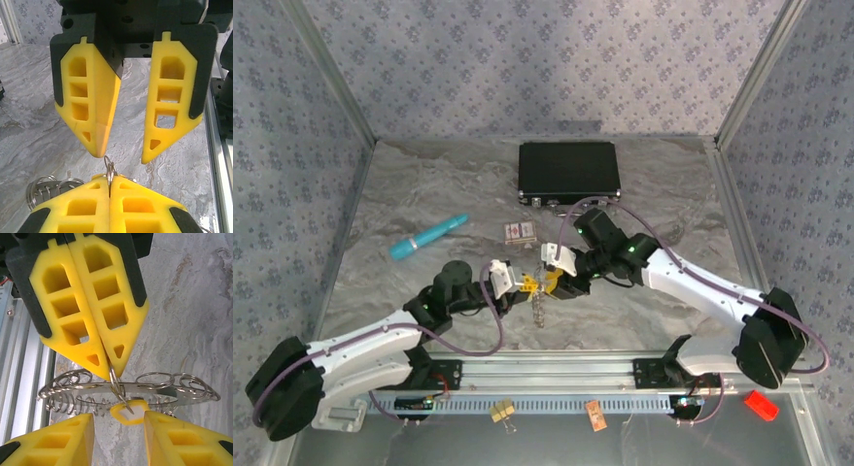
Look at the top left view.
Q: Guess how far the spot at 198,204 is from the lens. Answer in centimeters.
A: ~24.6 centimeters
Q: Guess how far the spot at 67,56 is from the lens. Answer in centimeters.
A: ~9.9 centimeters
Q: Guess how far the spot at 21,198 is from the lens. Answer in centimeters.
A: ~24.6 centimeters
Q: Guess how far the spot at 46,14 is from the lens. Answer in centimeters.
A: ~69.5 centimeters
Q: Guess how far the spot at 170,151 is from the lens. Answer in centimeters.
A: ~31.0 centimeters
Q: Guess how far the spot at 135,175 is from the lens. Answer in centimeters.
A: ~27.6 centimeters
